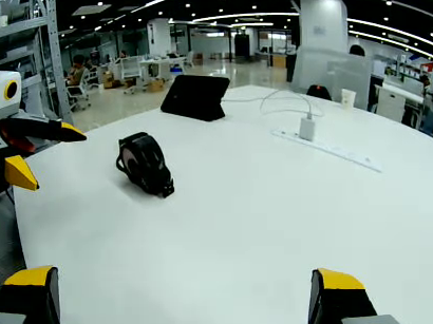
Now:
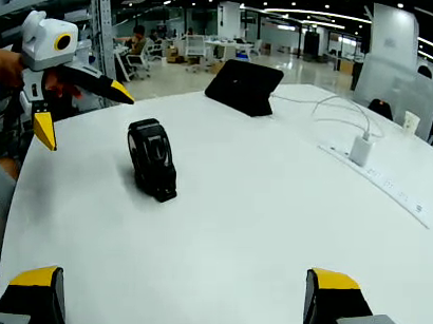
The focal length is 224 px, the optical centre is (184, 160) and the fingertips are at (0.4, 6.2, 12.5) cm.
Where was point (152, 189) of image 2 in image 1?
[154, 189]
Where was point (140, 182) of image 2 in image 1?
[142, 185]
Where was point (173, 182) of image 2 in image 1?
[169, 180]
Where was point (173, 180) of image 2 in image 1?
[169, 179]
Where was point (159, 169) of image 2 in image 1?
[157, 171]
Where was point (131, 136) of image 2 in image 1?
[127, 149]
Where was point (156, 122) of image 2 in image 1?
[145, 134]
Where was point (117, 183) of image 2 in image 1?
[118, 192]
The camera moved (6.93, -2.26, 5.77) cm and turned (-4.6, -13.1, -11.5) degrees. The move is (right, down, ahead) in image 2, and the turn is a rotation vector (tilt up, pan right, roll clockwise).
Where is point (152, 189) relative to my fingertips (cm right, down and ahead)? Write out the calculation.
Same point in image 1: (154, 189)
Lens distortion: small
With the camera's turn undone = (154, 189) rotated by (4.6, 13.1, 11.5) degrees = (202, 169)
Parallax in x = 202 - 152 = 50 px
Pixels from centre = 202 - 184 = 18 px
Depth = (focal length * move right - pixels from centre * move ahead) / parallax = (224 * 6.93 - 18 * 5.77) / 50 = (1552.32 - 103.86) / 50 = 1448.46 / 50 = 29.0 cm
Right of the camera = (x - centre x) * depth / focal length = (152 - 184) * 29.0 / 224 = -4.1 cm
Down from the camera = (y - centre y) * depth / focal length = (189 - 160) * 29.0 / 224 = 3.8 cm
Offset = (right, down, depth) - fingertips = (-4.1, 3.8, 29.0) - (0.4, 6.2, 12.5) = (-4.5, -2.4, 16.5) cm
If I closed now, would that point be between the fingertips? no
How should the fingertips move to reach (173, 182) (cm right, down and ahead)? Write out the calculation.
Same point in image 1: (169, 180)
Lens distortion: small
With the camera's turn undone = (169, 180) rotated by (4.6, 13.1, 11.5) degrees = (218, 164)
Parallax in x = 218 - 173 = 45 px
Pixels from centre = 218 - 184 = 34 px
Depth = (focal length * move right - pixels from centre * move ahead) / parallax = (224 * 6.93 - 34 * 5.77) / 45 = (1552.32 - 196.18) / 45 = 1356.14 / 45 = 30.1 cm
Right of the camera = (x - centre x) * depth / focal length = (173 - 184) * 30.1 / 224 = -1.5 cm
Down from the camera = (y - centre y) * depth / focal length = (182 - 160) * 30.1 / 224 = 3.0 cm
Offset = (right, down, depth) - fingertips = (-1.5, 3.0, 30.1) - (0.4, 6.2, 12.5) = (-1.9, -3.2, 17.6) cm
If I closed now, would that point be between the fingertips? no
